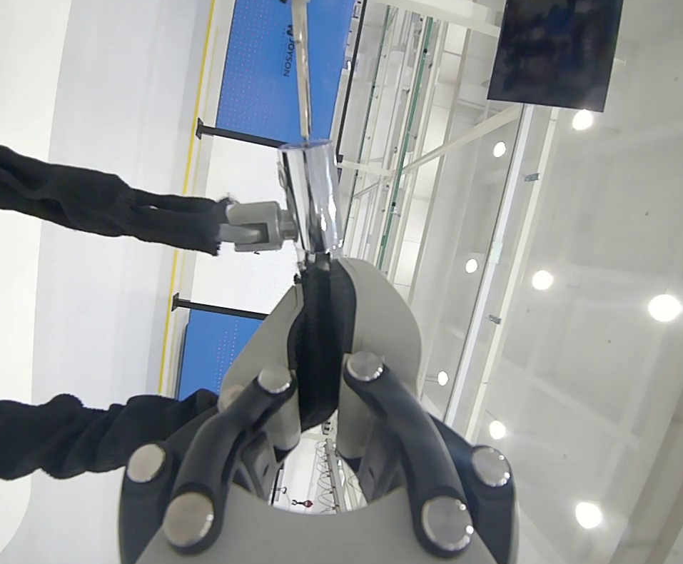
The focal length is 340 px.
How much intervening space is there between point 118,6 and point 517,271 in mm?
3780

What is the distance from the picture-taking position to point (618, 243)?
3.49 m

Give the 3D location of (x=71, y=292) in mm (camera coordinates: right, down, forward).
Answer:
(-1142, 46, 1427)

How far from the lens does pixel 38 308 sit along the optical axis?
48.89 inches

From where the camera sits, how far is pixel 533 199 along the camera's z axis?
137.45 inches

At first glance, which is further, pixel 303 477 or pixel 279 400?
pixel 303 477

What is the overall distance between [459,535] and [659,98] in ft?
15.58

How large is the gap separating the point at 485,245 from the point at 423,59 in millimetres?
2576

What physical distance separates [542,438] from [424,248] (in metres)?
2.73

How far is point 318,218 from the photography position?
109mm

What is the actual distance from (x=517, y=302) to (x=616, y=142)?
1.92 m

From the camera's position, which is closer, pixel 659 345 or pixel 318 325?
pixel 318 325

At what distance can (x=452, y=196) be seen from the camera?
14.933ft

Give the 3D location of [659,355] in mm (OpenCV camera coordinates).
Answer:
(3218, 747, 3327)

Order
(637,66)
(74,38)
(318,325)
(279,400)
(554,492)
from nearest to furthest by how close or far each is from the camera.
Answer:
1. (279,400)
2. (318,325)
3. (74,38)
4. (637,66)
5. (554,492)

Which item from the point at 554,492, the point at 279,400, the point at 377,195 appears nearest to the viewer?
the point at 279,400

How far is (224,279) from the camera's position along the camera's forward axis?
281.5 cm

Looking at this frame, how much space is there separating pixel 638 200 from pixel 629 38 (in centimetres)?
163.3

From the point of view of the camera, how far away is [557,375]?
12.670 ft

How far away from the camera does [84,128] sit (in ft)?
4.30

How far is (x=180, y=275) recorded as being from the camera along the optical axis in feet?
9.09

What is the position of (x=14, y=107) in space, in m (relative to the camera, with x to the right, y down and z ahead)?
(-0.307, -0.164, 0.305)

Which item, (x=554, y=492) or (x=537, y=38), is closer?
(x=537, y=38)
